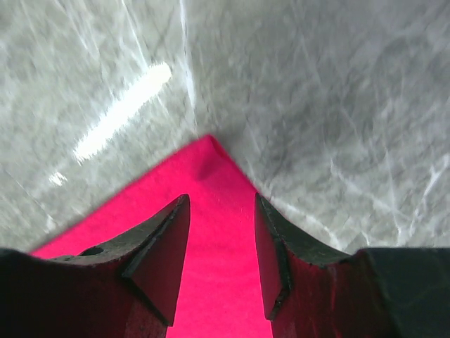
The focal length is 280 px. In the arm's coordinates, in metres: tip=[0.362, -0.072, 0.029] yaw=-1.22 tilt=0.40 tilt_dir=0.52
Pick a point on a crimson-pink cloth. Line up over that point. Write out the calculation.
Crimson-pink cloth: pixel (219, 305)
Spot straight below the gripper: (224, 184)
Offset right in the image ≈ -0.005 m
Offset up in the image ≈ -0.112 m
Image right, in the arm's axes = (cos(yaw), sin(yaw)) = (cos(-1.22), sin(-1.22)) = (0.344, -0.939)
Image up, in the arm's axes = (-sin(yaw), cos(yaw)) = (0.939, 0.344)
Move = offset right × image right + offset up × image up = -0.005 × (0.344, -0.939) + (-0.112) × (0.939, 0.344) = (-0.107, -0.034) m
Target = tip + move = (0.362, -0.072) + (-0.107, -0.034) = (0.255, -0.106) m
Length of the move = √((-0.107)² + (-0.034)²) = 0.112 m
Lined up already (within 0.02 m)? 0.112 ≥ 0.02, so no
